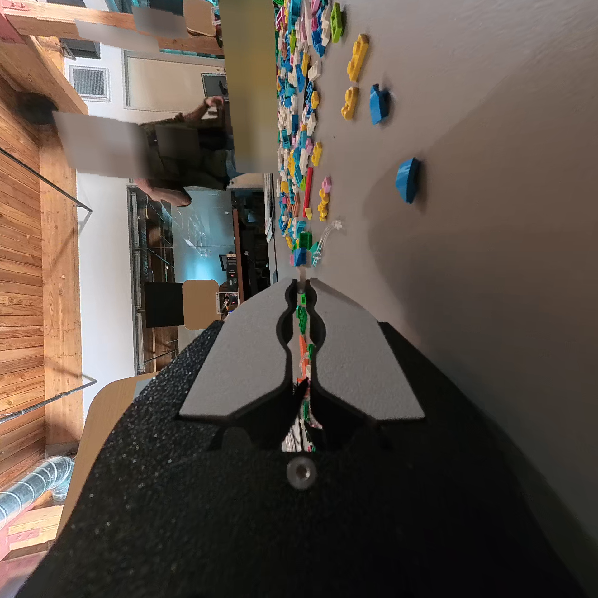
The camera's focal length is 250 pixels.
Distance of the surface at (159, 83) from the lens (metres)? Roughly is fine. 4.0
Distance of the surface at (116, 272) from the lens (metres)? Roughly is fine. 3.6
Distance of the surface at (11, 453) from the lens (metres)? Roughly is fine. 2.8
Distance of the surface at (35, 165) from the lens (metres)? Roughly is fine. 3.4
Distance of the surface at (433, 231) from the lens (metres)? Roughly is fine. 0.1
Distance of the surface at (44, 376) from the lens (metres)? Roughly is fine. 3.3
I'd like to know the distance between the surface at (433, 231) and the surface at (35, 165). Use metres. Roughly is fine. 5.2
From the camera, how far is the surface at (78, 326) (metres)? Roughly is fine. 3.4
